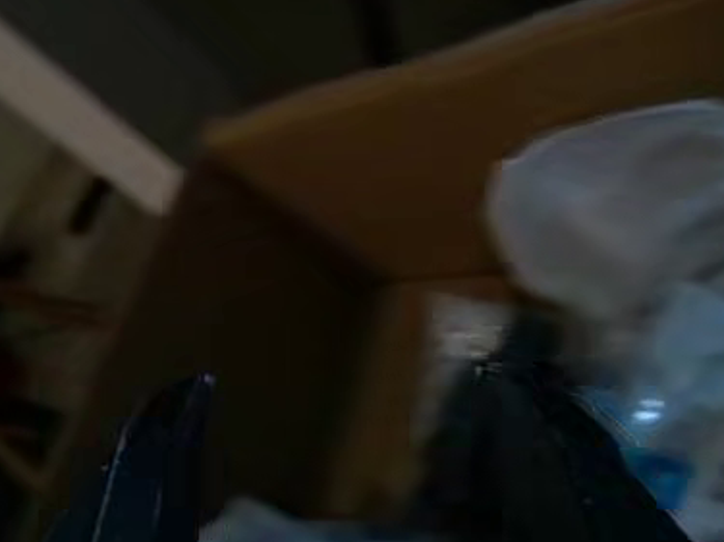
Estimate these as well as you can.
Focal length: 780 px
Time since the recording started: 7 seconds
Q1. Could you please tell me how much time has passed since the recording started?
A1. 7 seconds

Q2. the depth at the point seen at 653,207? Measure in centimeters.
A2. Its depth is about 25.9 centimeters.

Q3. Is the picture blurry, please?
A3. Yes, the picture is quite blurry.

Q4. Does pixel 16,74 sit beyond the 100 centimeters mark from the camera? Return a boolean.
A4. false

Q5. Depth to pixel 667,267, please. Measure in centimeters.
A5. About 26.0 centimeters.

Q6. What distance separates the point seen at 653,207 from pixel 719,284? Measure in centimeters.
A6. It comes to 3.2 centimeters.

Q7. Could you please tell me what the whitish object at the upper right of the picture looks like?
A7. A rounded, translucent plastic-like item

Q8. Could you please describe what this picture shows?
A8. It is a dim, blurry close-up looking into a brown box holding whitish, plastic-like items, with dark gripper fingers at the bottom.

